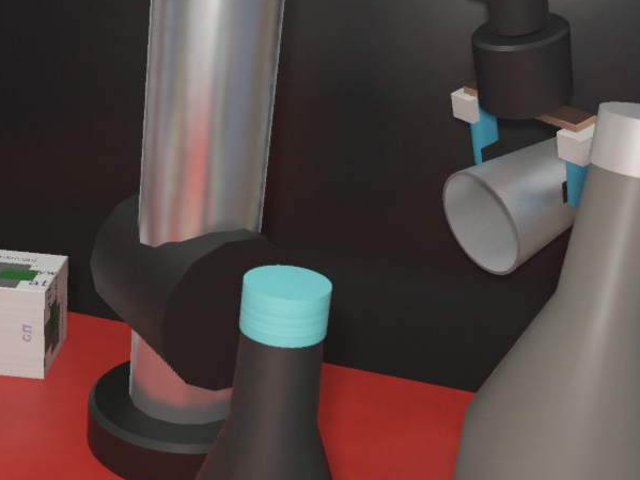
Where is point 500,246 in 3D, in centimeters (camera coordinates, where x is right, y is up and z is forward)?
(14.6, -0.6, 77.0)

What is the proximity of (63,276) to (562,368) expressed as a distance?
0.505 m

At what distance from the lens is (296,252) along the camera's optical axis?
93.2cm

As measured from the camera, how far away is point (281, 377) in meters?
0.313

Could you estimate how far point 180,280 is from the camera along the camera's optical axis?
1.733 ft

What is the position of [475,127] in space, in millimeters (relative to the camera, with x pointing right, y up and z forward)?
(125, 90, 764)

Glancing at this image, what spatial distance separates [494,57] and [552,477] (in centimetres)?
42.3

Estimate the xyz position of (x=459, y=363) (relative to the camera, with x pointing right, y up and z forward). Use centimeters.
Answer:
(13.7, -12.1, 93.3)

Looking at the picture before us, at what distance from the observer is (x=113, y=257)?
0.586 metres

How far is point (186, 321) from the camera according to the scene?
54.0cm

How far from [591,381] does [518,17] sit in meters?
0.412

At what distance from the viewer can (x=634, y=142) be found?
0.284 metres

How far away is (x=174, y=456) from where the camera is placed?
56.9 centimetres

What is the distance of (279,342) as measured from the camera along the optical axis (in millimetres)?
309

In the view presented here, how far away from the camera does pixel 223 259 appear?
541 millimetres
